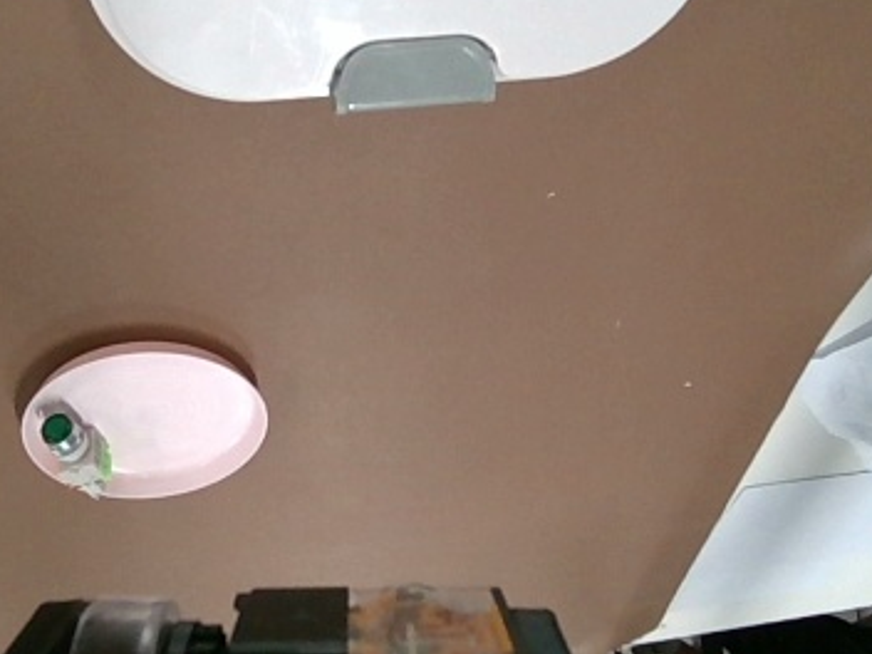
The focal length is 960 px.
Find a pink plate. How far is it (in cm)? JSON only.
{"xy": [182, 417], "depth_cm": 73.9}
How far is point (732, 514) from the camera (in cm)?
106.5
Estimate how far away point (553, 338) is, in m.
0.760
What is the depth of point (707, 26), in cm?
56.4
